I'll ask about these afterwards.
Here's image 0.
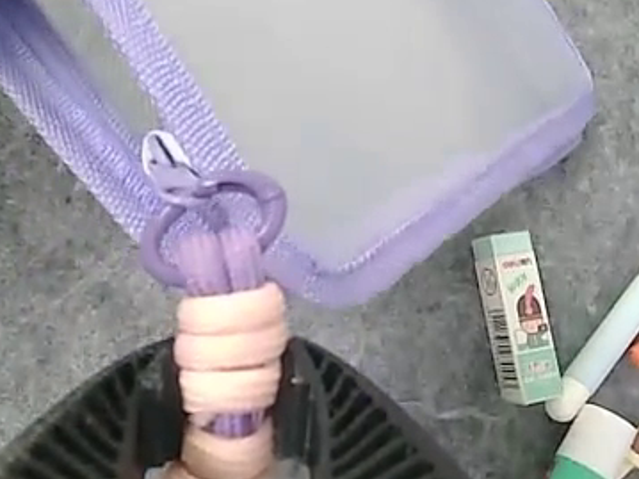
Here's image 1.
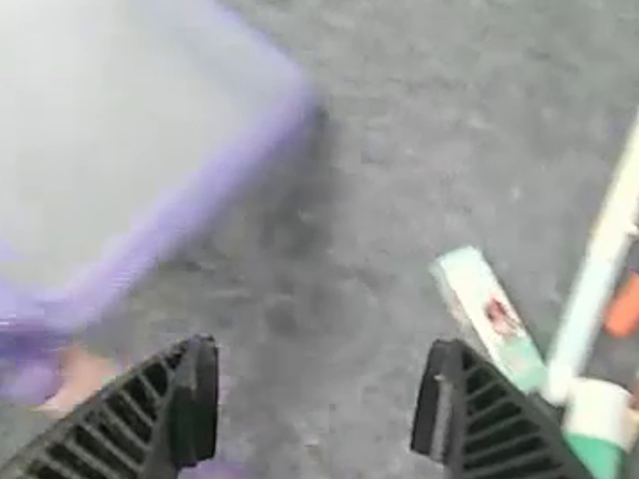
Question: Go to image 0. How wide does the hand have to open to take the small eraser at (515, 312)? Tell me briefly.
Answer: About 21 millimeters, judging by the image.

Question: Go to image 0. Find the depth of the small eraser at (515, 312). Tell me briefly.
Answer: Depth: 283 millimeters.

